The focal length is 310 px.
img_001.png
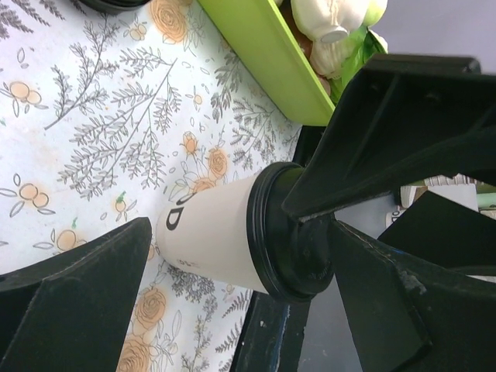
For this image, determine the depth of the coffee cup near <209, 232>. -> Around 7.6 inches.
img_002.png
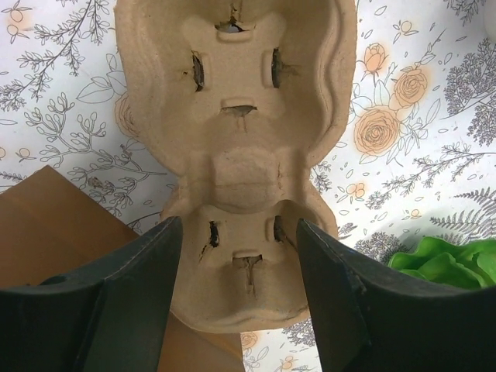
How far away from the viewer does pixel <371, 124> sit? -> Around 9.5 inches.
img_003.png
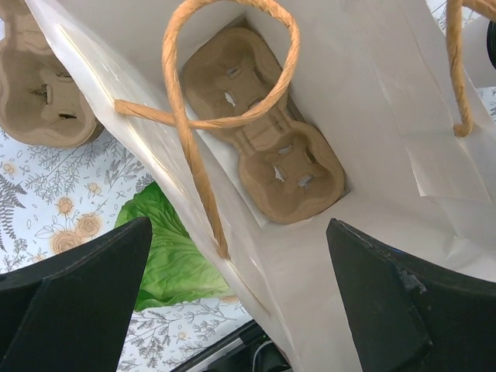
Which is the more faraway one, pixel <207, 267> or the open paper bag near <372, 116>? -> Pixel <207, 267>.
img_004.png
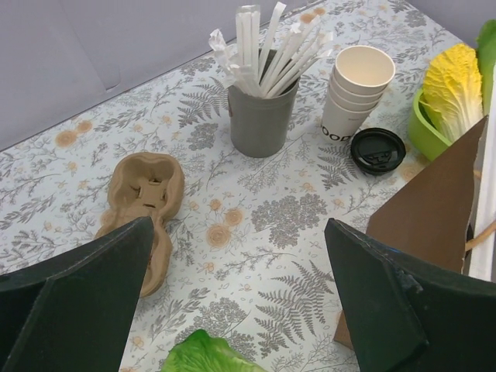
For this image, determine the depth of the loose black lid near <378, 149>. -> Around 21.7 inches.
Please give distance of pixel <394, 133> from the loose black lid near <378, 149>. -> Around 1.7 inches.
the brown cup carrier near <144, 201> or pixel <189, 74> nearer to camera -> The brown cup carrier near <144, 201>.
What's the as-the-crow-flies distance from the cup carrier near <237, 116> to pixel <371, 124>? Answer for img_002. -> Around 4.8 inches.
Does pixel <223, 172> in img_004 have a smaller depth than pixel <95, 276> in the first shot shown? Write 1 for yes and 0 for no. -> 0
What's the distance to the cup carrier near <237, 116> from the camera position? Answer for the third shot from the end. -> Around 7.1 inches.
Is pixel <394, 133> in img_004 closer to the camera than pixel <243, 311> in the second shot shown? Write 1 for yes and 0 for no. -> 0
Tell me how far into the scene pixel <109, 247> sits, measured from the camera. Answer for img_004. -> Around 4.1 inches.
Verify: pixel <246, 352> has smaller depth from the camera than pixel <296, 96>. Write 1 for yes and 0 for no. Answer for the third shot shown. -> 0
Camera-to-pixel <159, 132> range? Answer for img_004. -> Around 23.2 inches.
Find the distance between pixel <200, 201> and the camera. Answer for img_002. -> Around 6.5 inches.
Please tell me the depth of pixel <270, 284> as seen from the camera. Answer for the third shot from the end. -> Around 8.4 inches.
